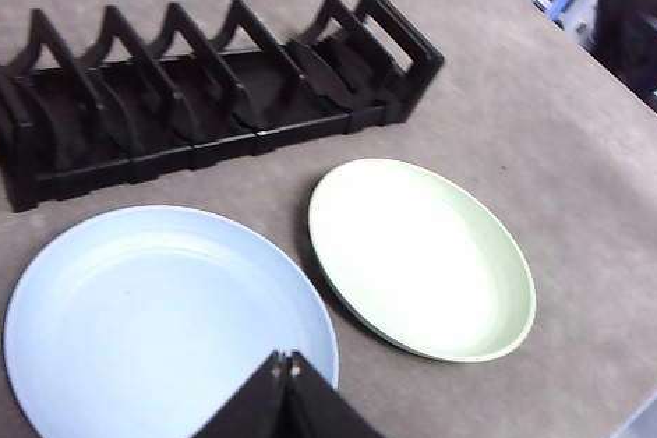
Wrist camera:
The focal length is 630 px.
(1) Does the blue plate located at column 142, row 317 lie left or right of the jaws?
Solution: left
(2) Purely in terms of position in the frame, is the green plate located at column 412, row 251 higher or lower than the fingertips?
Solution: higher
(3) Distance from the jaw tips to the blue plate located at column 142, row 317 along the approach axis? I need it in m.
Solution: 0.250
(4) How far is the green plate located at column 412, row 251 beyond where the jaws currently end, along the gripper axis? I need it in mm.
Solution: 380
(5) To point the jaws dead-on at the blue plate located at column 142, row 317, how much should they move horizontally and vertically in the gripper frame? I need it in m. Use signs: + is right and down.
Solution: -0.092, 0.114
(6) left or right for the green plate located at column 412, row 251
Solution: right
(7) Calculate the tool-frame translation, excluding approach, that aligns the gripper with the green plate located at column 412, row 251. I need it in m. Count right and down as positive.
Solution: 0.106, 0.119
